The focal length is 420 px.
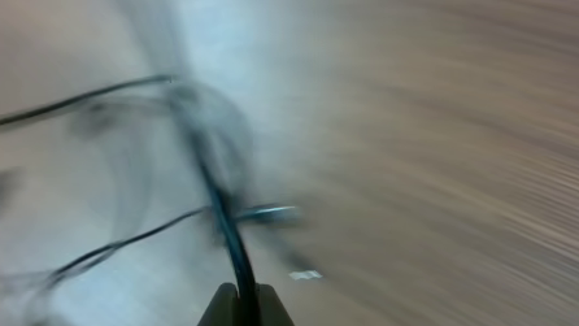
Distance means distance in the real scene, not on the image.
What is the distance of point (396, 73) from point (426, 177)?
7.1 centimetres

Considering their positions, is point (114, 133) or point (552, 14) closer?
point (552, 14)

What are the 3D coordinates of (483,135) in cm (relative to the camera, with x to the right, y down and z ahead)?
(11.8, -1.7, 26.8)

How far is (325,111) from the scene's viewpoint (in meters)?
0.300

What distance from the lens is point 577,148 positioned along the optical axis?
253 mm

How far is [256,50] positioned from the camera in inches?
12.61

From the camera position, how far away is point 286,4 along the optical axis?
12.41 inches

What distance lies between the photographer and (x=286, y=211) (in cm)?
30.4

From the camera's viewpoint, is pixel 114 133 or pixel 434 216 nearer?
pixel 434 216

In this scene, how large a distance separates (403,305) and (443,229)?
55mm

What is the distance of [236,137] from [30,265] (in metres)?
0.243

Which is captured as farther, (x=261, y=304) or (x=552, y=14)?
(x=552, y=14)

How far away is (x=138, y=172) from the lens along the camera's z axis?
1.136 ft

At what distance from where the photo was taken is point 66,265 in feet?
1.196

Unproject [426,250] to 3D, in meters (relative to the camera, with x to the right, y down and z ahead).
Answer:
(0.085, 0.054, 0.273)

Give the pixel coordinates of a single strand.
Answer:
[221, 209]

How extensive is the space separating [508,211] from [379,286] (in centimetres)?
8.9

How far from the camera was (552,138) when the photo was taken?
25.7 cm
